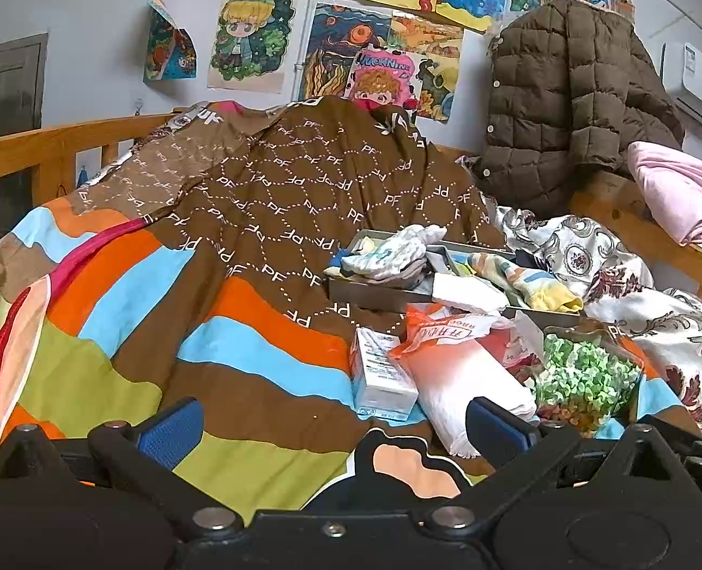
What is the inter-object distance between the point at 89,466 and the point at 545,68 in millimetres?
1193

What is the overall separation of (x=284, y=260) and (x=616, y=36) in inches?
41.73

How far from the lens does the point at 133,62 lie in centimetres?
115.6

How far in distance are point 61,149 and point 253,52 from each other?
86.9cm

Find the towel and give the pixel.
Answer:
[460,390]

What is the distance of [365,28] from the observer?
1.20 meters

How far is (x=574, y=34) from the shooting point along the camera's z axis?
2.661 ft

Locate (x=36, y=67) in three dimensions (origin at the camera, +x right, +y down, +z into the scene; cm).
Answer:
(-121.6, -87.8, 106.6)

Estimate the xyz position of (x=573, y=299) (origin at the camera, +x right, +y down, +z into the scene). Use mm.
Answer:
(319, 19, 524)

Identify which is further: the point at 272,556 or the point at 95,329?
the point at 95,329

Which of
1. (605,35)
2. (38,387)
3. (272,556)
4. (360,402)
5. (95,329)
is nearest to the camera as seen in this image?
(272,556)

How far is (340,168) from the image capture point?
847 mm

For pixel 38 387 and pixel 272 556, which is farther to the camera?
pixel 38 387

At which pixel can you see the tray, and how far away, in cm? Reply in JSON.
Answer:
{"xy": [374, 294], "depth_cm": 54.9}

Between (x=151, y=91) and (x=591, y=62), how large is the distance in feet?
4.54

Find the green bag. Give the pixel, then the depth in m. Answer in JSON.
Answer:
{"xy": [586, 384], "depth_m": 0.387}

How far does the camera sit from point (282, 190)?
700mm

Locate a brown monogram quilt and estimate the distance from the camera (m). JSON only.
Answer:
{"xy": [319, 188], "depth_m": 0.759}

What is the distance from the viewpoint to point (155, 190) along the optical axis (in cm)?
56.6

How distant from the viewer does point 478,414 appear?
121mm

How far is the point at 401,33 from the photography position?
121.0 cm

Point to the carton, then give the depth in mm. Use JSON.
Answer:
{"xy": [378, 373], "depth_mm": 383}
